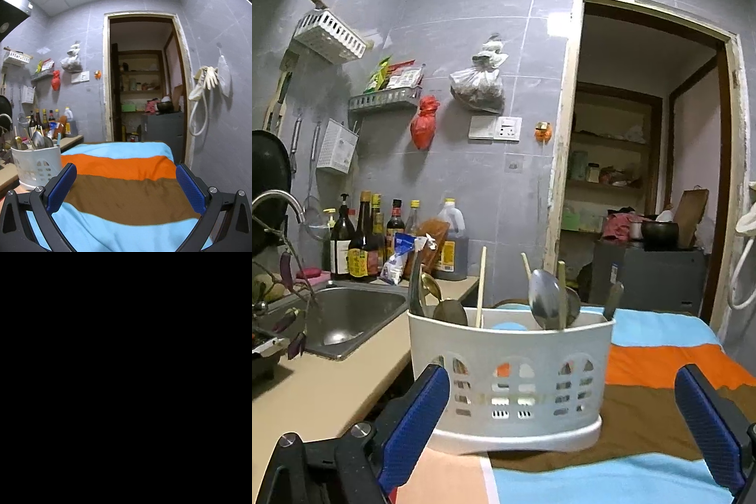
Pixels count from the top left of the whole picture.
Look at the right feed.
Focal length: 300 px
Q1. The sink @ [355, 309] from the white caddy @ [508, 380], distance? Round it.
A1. Roughly 69 centimetres in a straight line.

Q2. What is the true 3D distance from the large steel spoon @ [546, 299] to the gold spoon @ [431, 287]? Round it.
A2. Close to 11 centimetres.

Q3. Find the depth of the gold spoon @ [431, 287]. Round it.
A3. I'd estimate 27 centimetres.

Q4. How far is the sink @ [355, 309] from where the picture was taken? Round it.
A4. The sink @ [355, 309] sits about 76 centimetres away.

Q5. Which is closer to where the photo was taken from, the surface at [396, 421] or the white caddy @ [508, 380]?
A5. The closer one is the surface at [396, 421].

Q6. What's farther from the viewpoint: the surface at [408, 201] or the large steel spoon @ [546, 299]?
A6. That would be the surface at [408, 201].

